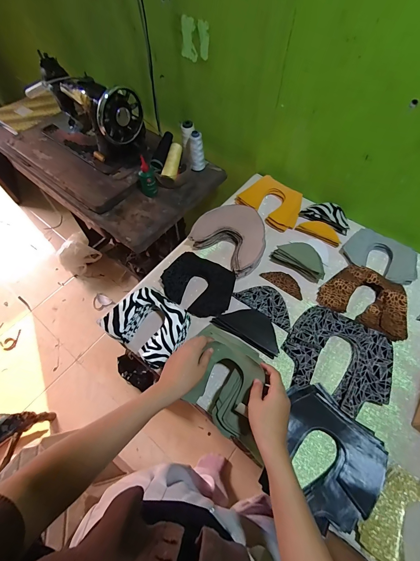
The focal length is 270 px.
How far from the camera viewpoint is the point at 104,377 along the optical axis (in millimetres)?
1246

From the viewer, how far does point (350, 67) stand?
0.505 m

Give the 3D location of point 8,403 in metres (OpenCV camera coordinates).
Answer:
(-0.882, 0.540, 1.187)

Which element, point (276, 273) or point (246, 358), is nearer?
point (246, 358)

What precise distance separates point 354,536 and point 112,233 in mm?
790

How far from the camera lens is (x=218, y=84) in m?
0.704

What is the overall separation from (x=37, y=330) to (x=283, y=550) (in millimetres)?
1394

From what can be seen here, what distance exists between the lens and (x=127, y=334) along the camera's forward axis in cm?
57.3

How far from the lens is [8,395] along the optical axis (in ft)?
3.972

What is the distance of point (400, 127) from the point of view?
0.517 m

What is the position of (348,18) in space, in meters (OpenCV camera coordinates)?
(0.233, -0.442, 0.457)

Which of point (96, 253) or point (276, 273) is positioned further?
point (96, 253)

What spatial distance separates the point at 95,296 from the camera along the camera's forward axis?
1.426 metres

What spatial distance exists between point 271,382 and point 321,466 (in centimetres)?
17.9

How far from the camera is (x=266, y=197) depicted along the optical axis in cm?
74.8

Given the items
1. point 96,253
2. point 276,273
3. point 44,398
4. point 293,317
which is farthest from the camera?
point 96,253

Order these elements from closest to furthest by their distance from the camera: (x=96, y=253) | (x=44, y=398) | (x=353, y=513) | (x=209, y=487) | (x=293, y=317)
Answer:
(x=353, y=513), (x=293, y=317), (x=209, y=487), (x=44, y=398), (x=96, y=253)

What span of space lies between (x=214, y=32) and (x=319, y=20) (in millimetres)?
258

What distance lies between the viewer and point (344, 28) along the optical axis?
0.469 meters

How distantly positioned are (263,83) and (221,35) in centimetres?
14.3

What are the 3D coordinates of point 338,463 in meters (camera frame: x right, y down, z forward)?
(0.215, 0.306, 0.453)

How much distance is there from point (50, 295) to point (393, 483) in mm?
1549
